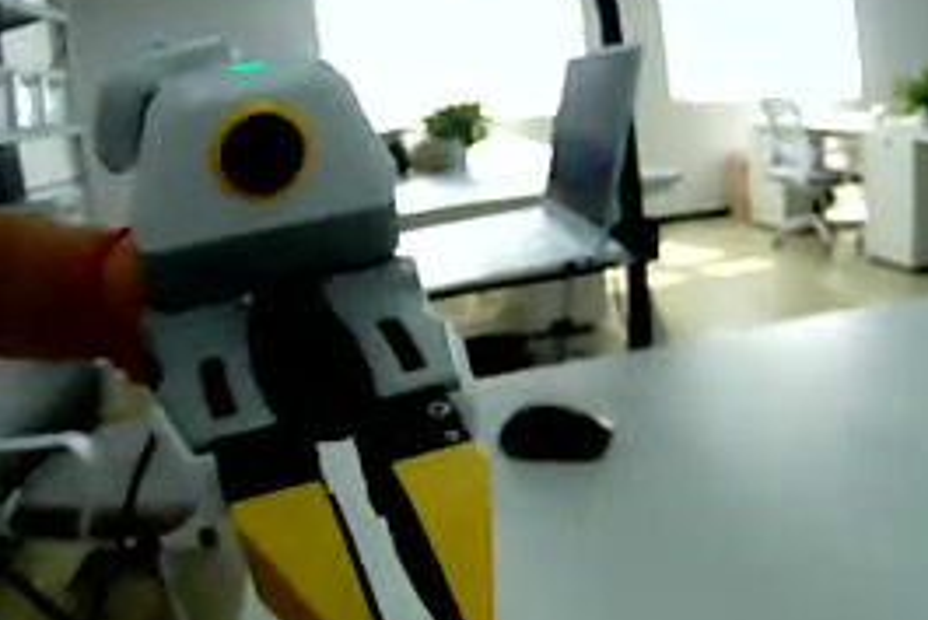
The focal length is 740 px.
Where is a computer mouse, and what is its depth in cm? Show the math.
Pixel: (548, 432)
Edge pixels: (502, 432), (611, 432)
Apparent size = 611 - 502 = 109 px
True size ~ 9.4 cm
Depth = focal length * true size / apparent size = 740 * 9.4 / 109 = 63.8 cm
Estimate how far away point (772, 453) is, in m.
0.575
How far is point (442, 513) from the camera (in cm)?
16.5
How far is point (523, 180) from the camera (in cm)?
266.0
